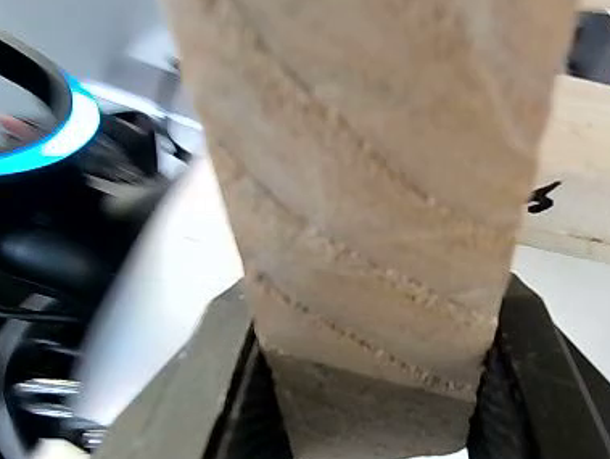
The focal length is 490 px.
Less than 1 inch from the camera: is that where the spot at pixel 226,359 is?
(1) Yes (2) No
=> 2
dist the spot at pixel 226,359 to the stool leg at 364,111?
(1) 2.2 inches (2) 1.4 inches (3) 0.9 inches (4) 3.3 inches
=> 2
What's the depth of the stool leg at 364,111 in this frame?
(1) 2.1 inches (2) 1.0 inches
=> 1
Is the spot at pixel 525,366 less than 4.8 inches from the camera?
(1) No (2) Yes
=> 2
dist the spot at pixel 531,355 to the spot at pixel 441,136?
(1) 2.2 inches (2) 1.2 inches
=> 2
What is the distance between the spot at pixel 375,310 and the spot at pixel 380,63, measured point to point?
(1) 0.3 inches (2) 0.5 inches (3) 1.1 inches (4) 2.4 inches
=> 3
What depth would a depth sensor at the camera report for the spot at pixel 531,355?
(1) 4.0 inches (2) 7.0 inches (3) 2.3 inches
=> 3
